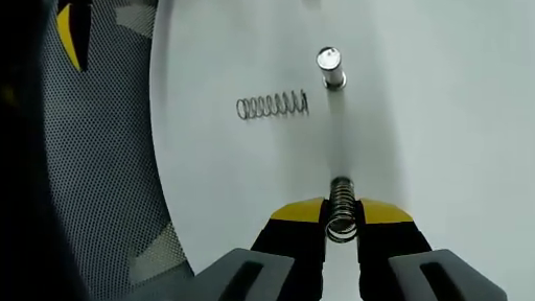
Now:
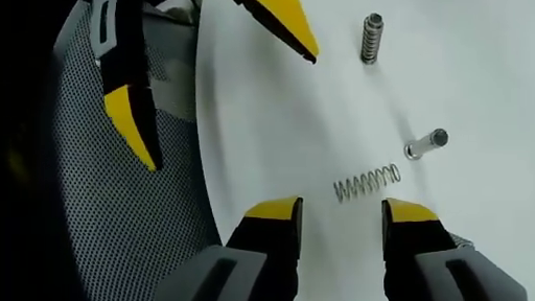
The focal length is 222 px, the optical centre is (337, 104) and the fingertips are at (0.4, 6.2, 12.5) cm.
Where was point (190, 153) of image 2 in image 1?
[147, 67]
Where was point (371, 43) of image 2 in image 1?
out of view
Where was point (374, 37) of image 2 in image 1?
out of view
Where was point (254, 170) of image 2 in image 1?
[185, 82]
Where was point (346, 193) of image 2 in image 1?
[250, 113]
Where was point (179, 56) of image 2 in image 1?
out of view
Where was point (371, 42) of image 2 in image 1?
out of view
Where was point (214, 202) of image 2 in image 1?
[154, 114]
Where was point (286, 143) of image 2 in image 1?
[213, 56]
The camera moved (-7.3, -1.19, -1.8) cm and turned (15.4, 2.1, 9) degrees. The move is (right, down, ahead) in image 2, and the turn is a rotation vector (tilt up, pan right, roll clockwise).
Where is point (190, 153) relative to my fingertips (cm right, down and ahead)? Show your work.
In image 1: (147, 67)
Lens distortion: too large to triangulate
Estimated depth ≈ 19.7 cm
Right of the camera ≈ -15.8 cm
Down from the camera ≈ 5.3 cm
From the fingertips = (right, down, depth) - fingertips = (-15.8, 5.3, 19.7) - (0.4, 6.2, 12.5) = (-16.2, -0.9, 7.2) cm
Between the fingers? no
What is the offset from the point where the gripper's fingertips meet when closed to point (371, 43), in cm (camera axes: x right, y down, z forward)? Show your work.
In image 1: out of view, so can't triangulate
Estimated depth ≈ 18.1 cm
Right of the camera ≈ 2.9 cm
Down from the camera ≈ -5.2 cm
From the fingertips = (right, down, depth) - fingertips = (2.9, -5.2, 18.1) - (0.4, 6.2, 12.5) = (2.5, -11.4, 5.6) cm
Between the fingers? no
